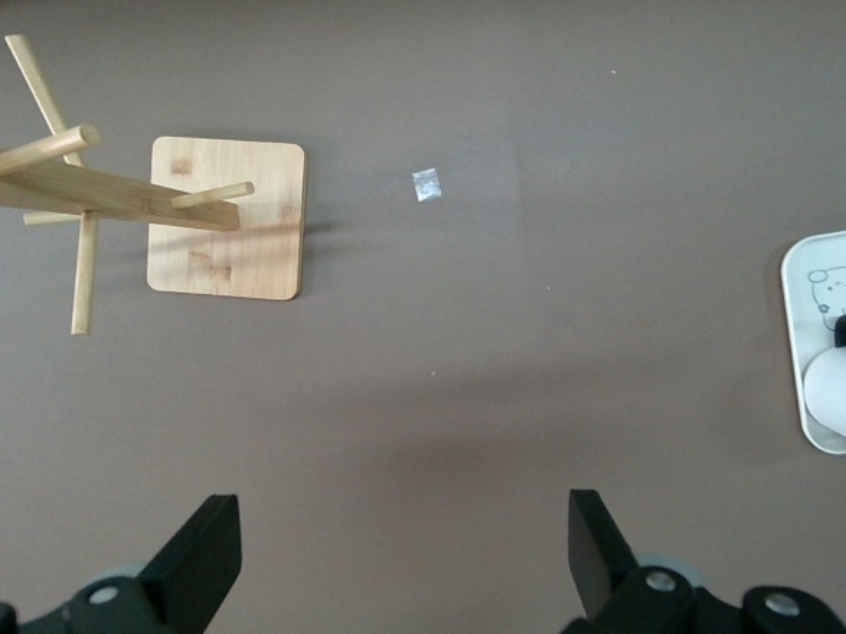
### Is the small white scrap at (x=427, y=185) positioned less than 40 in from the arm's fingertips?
Yes.

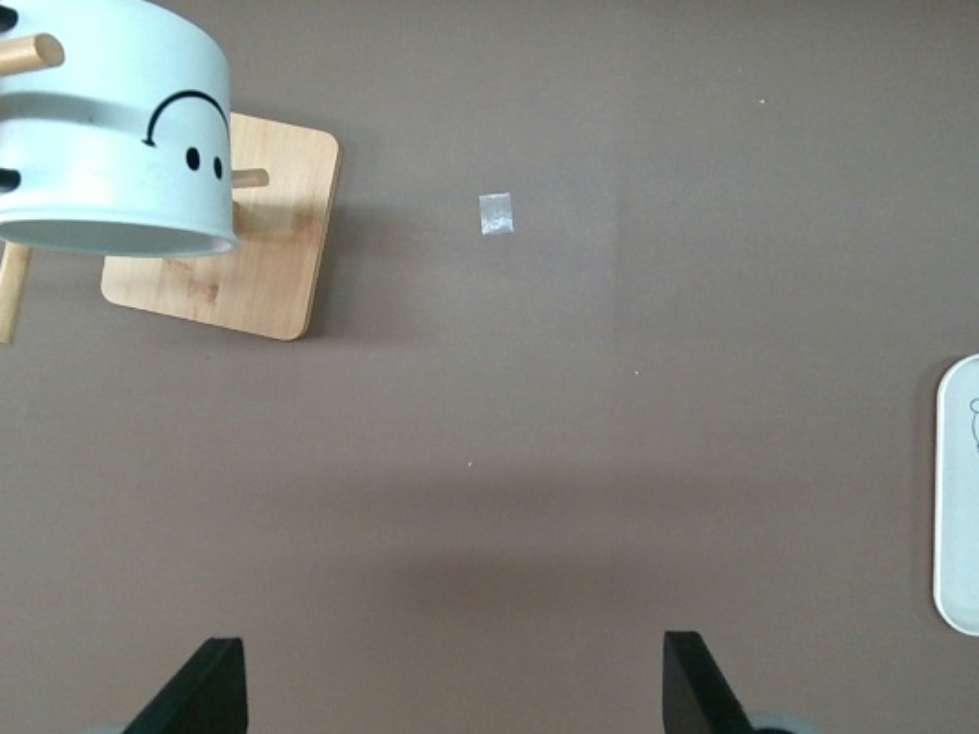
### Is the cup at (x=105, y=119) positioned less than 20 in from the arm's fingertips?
Yes.

